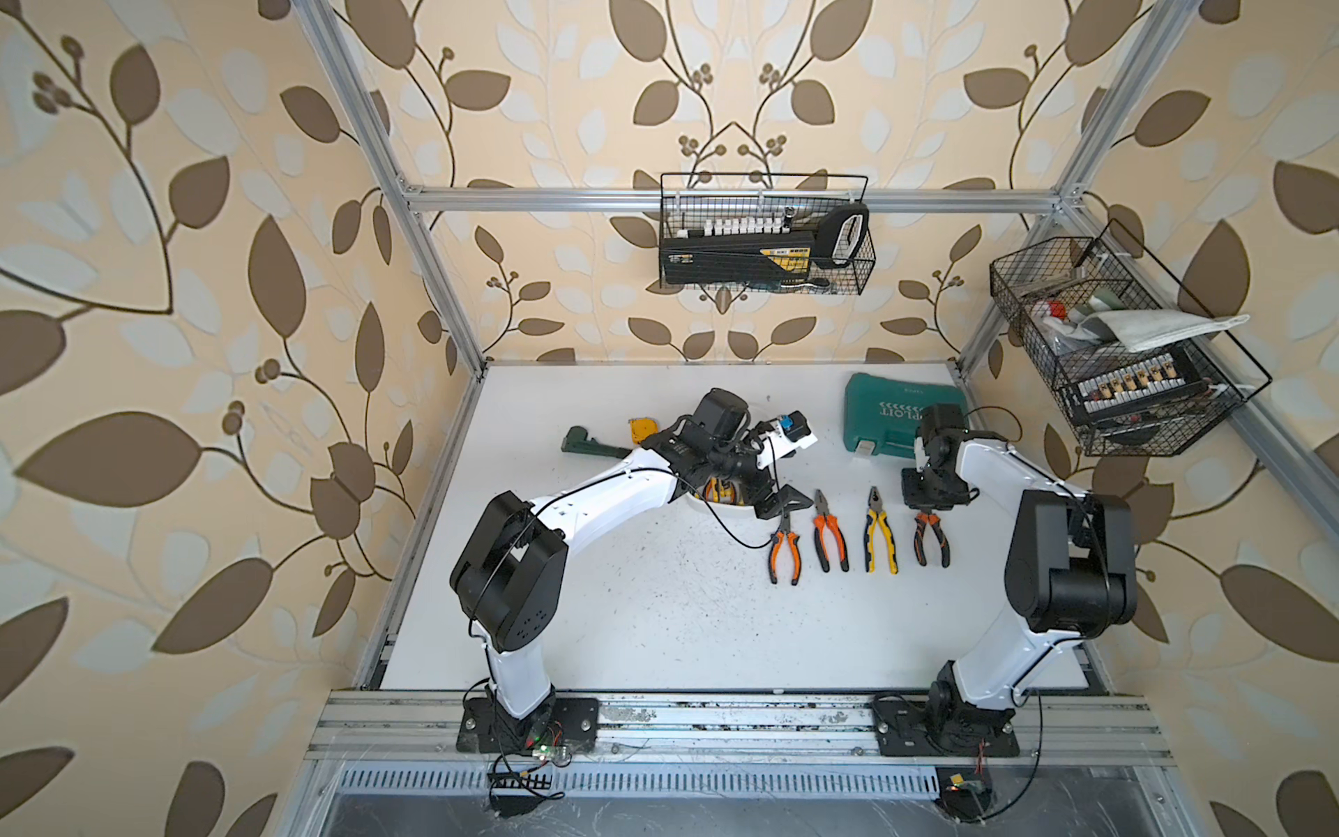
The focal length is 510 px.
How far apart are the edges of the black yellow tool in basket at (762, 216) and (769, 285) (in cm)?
11.2
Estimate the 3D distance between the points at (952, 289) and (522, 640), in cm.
106.9
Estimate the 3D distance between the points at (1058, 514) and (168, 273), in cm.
94.2
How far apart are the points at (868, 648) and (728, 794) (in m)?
0.305
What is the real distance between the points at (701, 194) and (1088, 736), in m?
1.047
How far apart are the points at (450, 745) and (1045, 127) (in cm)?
133.3
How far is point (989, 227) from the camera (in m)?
1.000
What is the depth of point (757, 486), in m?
0.729
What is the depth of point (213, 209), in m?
0.595
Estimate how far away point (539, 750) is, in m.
0.730
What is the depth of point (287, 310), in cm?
72.2
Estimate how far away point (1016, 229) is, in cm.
99.6
